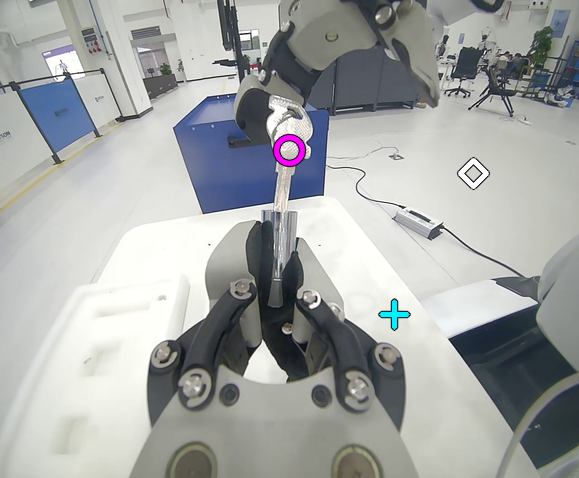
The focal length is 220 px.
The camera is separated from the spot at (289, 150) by 0.106 meters.
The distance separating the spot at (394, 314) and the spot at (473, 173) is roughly 2.507 meters.
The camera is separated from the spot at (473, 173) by 1.987 meters.
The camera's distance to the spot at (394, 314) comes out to 0.343 meters.
